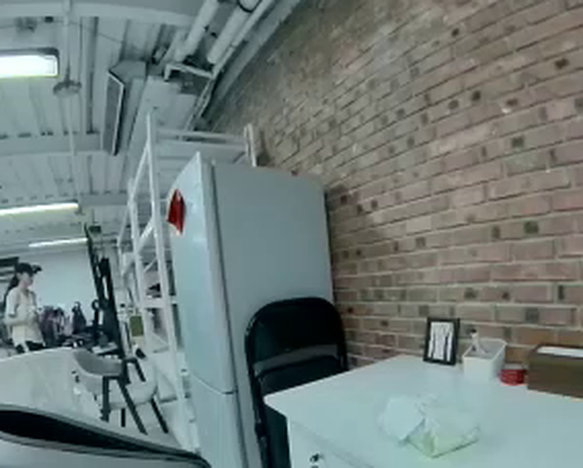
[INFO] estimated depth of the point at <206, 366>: 109.2 cm
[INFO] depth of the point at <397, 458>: 40.7 cm
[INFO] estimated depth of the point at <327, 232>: 132.7 cm
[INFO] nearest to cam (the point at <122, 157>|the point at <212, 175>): the point at <212, 175>
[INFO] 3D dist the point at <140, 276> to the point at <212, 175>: 144.4 cm
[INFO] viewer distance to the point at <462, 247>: 91.6 cm
